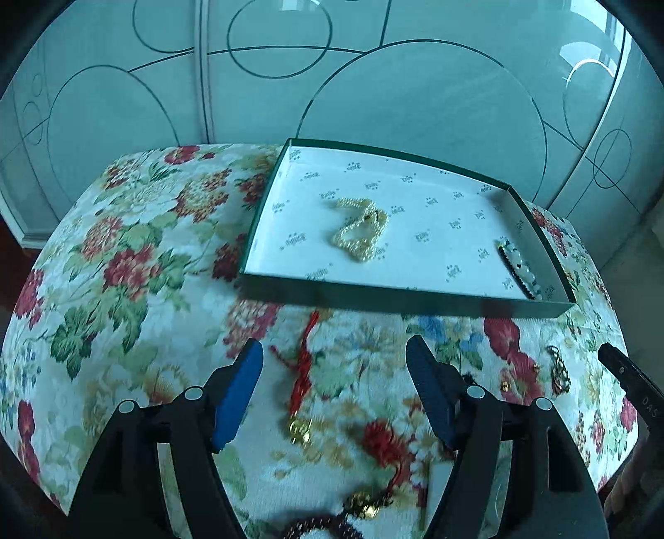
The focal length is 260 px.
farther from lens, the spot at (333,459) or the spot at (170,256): spot at (170,256)
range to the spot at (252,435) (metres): 0.129
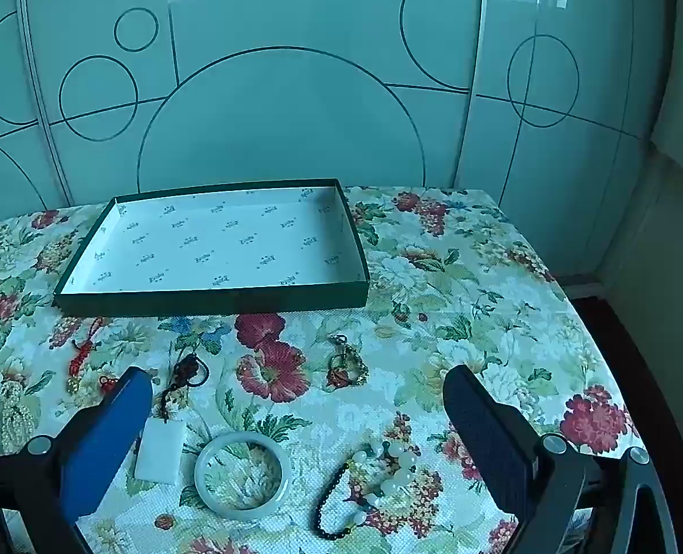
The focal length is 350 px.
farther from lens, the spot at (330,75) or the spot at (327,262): spot at (330,75)
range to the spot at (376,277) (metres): 0.393
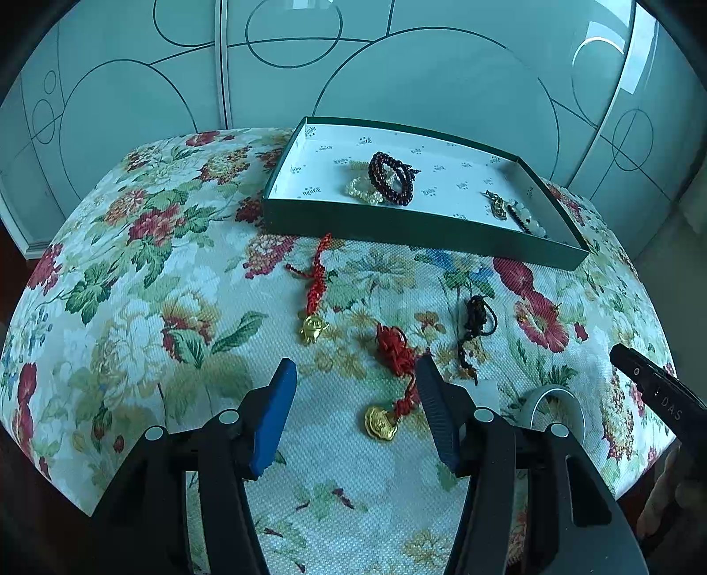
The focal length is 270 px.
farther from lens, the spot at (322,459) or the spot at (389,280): spot at (389,280)
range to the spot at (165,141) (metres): 0.330
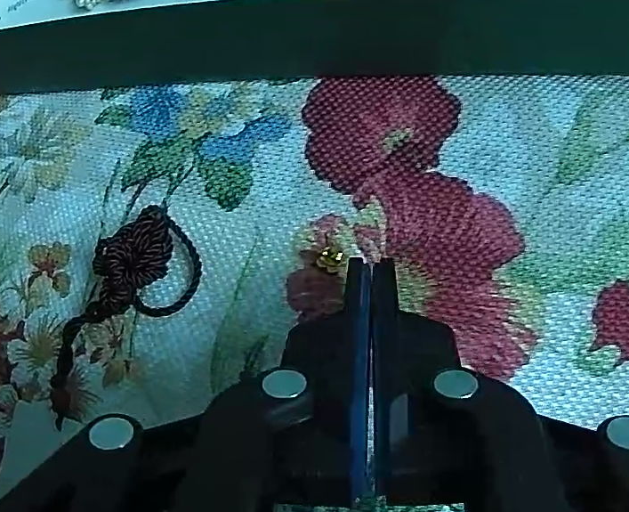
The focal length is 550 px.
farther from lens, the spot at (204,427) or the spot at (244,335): spot at (244,335)
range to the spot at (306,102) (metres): 0.168
